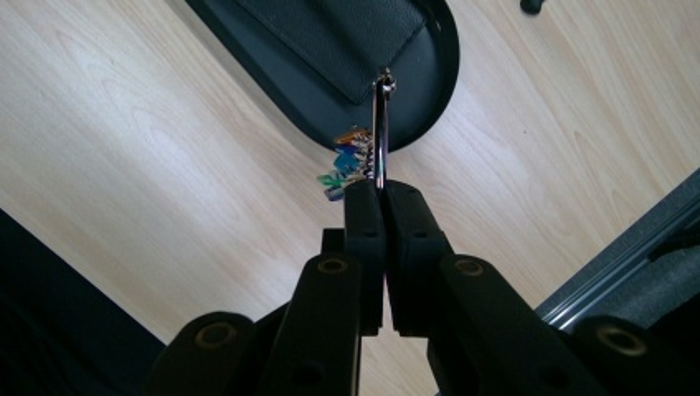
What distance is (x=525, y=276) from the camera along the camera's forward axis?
14.46 inches

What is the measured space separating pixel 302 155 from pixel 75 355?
313 millimetres

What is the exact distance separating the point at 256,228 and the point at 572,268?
323 millimetres

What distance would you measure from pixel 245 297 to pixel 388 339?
0.148 meters

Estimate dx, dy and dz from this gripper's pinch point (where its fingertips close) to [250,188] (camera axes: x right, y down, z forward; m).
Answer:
(-0.097, -0.014, 0.207)

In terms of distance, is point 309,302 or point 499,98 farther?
point 499,98

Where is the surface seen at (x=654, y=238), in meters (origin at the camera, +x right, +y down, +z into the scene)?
(0.999, 0.134, 1.165)

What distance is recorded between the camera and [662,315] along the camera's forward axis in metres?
1.242

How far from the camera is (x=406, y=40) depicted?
30.8 centimetres

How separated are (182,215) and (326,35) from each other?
0.654 feet

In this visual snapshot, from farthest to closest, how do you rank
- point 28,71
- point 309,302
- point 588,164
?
point 588,164 → point 28,71 → point 309,302

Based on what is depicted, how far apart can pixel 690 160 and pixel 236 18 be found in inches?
18.08

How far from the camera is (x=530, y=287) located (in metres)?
0.370

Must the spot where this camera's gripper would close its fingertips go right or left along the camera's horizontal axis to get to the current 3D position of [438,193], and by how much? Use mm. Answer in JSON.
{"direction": "right", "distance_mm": 75}

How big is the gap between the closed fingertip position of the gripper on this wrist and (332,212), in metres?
0.220

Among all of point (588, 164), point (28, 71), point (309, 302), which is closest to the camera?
point (309, 302)

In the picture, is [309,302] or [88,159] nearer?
[309,302]

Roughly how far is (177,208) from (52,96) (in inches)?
5.15

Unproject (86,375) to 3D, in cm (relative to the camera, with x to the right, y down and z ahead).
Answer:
(-27.4, 18.5, 37.1)

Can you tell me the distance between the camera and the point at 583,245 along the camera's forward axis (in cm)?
36.9

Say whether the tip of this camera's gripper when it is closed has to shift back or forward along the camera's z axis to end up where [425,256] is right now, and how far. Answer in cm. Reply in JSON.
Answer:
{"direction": "back", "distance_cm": 3.4}

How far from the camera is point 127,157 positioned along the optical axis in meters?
0.303

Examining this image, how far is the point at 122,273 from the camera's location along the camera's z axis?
12.60 inches

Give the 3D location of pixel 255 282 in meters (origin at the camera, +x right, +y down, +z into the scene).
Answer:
(-0.088, 0.080, 0.335)

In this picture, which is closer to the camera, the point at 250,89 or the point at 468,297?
the point at 468,297

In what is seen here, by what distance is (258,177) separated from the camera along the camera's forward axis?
12.51 inches

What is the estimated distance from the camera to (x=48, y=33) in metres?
0.280
